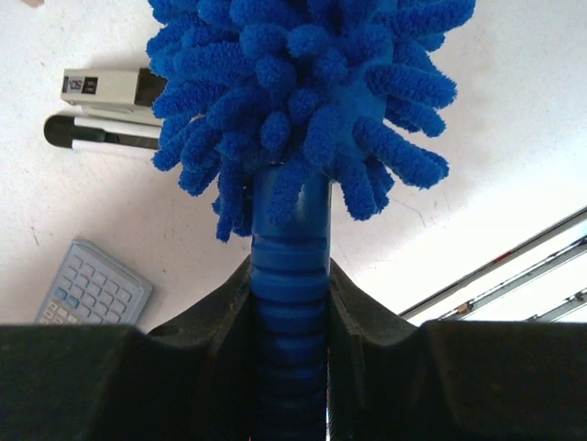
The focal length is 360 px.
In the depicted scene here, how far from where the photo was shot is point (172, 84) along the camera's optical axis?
0.104m

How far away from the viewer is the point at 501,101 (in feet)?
0.801

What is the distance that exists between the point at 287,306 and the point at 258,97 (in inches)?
2.36

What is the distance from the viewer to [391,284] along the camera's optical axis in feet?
0.863

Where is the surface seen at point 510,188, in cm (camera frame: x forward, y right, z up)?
(24.5, 14.8, 2.1)

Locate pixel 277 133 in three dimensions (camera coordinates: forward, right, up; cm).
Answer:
(9.4, -0.4, 2.2)

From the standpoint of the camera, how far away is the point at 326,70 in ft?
0.296

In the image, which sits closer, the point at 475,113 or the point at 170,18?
the point at 170,18

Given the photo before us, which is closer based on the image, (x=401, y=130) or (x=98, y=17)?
(x=401, y=130)

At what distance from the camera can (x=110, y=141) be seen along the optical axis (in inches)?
11.58

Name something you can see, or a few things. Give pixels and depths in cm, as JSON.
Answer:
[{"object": "calculator", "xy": [93, 289], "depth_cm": 29.4}, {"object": "stapler", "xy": [102, 87], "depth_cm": 25.6}, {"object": "duster", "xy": [303, 102], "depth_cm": 9.3}]

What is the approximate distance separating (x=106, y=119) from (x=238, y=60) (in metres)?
0.248

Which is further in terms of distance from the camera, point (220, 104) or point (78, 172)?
point (78, 172)

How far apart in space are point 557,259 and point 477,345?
10.35 inches

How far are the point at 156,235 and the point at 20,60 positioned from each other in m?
0.205

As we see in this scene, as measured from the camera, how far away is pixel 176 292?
0.297 m

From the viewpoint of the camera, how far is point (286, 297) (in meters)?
0.107

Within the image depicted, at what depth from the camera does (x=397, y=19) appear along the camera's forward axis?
0.094 metres
